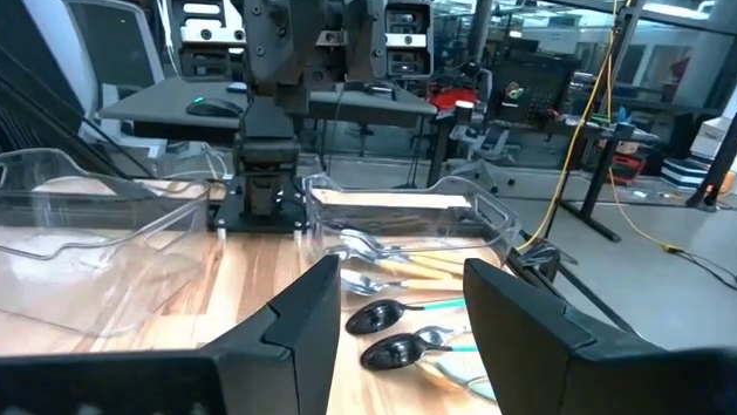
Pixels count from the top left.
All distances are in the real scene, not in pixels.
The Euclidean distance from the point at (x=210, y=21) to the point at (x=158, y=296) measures 11.7 inches.
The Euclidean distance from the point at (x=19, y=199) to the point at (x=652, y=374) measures 25.2 inches.
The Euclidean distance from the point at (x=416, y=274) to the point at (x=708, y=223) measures 166.2 inches.
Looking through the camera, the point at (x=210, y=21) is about 9.9 inches away.
